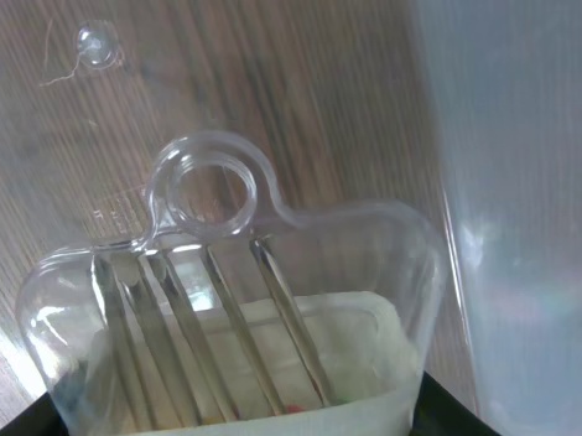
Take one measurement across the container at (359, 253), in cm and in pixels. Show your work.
Real size: about 14.8 cm
Edges: (22, 287), (443, 287)
Size in the image = 443 - 22 = 421 px
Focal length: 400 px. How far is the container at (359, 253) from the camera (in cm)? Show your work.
Distance = focal length * real size / size in the image = 400 * 14.8 / 421 = 14.1 cm
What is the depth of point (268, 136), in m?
0.123
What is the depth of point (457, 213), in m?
0.132
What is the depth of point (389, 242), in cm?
13.6
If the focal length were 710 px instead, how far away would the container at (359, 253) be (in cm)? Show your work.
Distance = focal length * real size / size in the image = 710 * 14.8 / 421 = 25.0 cm
